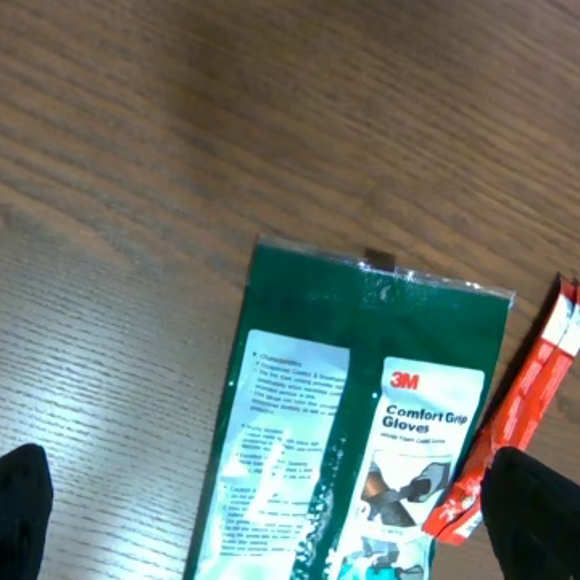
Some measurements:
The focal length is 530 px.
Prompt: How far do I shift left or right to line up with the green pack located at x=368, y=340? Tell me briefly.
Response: About 0.052 metres to the right.

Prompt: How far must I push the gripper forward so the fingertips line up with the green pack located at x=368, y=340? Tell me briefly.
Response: 0.150 metres forward.

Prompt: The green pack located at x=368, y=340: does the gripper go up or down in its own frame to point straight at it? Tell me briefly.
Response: It's down.

